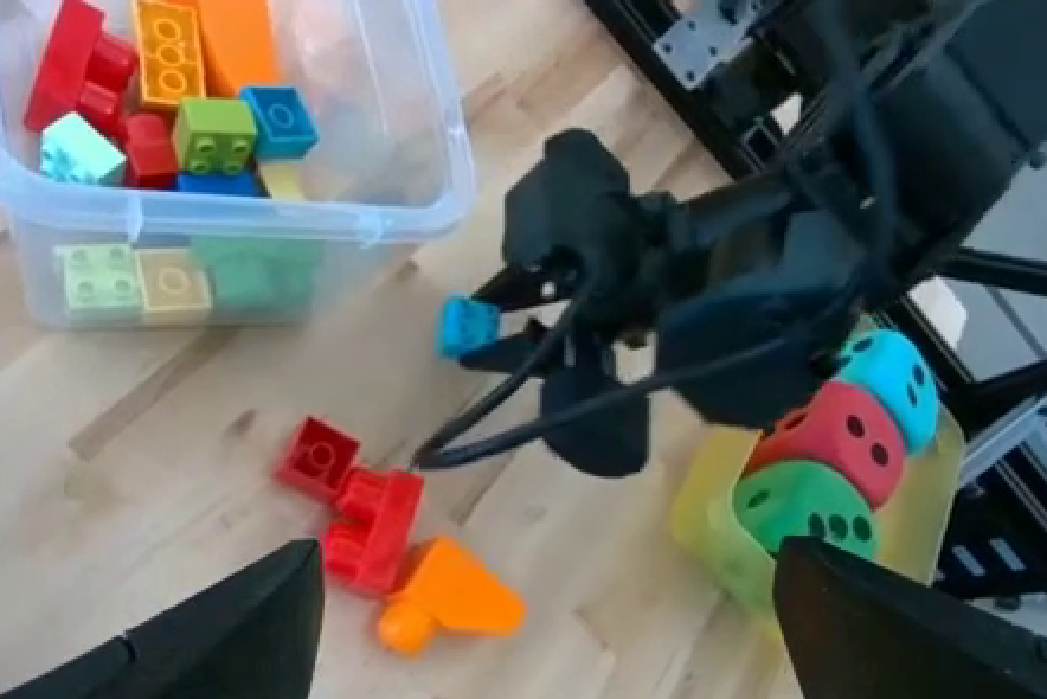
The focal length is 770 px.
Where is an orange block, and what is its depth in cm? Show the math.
Pixel: (458, 600)
Opposite edges: (406, 586), (499, 634)
Span in the image = √((499 − 406)² + (634 − 586)²) = 105 px
True span ≈ 5.7 cm
Distance from the camera = focal length × true span / span in the image = 770 × 5.7 / 105 = 41.8 cm
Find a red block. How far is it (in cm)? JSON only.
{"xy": [842, 434], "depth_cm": 52.2}
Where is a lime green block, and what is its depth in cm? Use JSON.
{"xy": [98, 268], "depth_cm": 35.9}
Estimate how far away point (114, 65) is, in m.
0.39
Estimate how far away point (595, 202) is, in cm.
34.1
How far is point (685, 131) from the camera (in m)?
0.67
